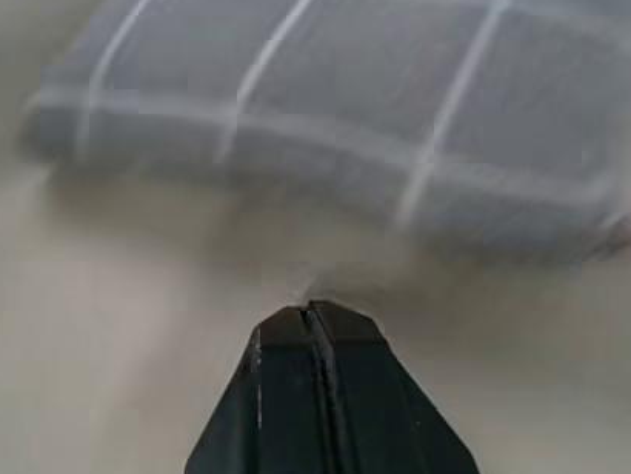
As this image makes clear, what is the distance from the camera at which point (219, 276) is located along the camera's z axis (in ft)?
0.347

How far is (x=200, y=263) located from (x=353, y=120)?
0.036 meters

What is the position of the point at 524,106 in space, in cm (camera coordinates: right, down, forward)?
(3.2, -2.0, 9.8)

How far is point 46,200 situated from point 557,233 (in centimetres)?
9.6

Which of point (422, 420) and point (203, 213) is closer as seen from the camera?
point (422, 420)

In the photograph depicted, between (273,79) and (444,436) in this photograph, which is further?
(273,79)

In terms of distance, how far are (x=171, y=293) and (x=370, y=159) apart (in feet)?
0.137

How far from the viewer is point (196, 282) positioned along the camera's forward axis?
0.351 ft

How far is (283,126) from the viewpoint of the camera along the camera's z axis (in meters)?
0.105

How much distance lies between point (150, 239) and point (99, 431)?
0.036 metres

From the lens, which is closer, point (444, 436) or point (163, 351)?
point (444, 436)

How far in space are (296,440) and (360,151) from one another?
0.052 metres

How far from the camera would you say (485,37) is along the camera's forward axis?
0.345 feet

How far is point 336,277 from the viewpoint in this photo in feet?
0.324

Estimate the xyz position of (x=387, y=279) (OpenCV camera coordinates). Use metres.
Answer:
(0.011, 0.007, 0.097)

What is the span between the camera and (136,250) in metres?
0.114

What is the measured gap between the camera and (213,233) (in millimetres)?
110

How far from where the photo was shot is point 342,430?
0.063 metres

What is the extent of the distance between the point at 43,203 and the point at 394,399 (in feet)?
0.291

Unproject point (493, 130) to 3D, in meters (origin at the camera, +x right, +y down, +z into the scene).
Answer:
(0.027, -0.016, 0.097)

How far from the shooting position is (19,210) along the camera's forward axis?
0.405 ft
